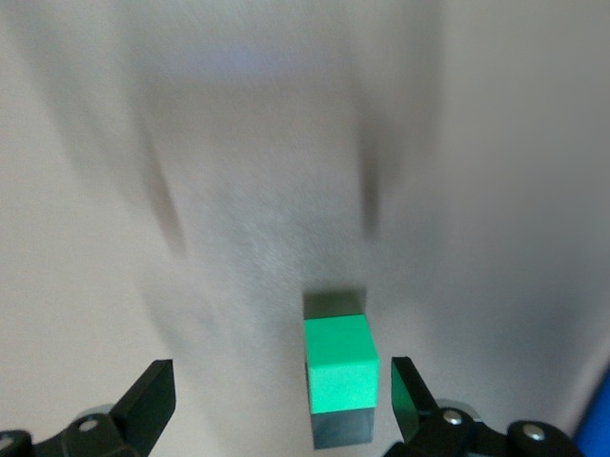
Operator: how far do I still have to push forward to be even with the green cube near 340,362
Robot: 0.9 cm
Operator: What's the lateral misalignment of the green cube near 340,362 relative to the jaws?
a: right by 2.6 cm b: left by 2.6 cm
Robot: a
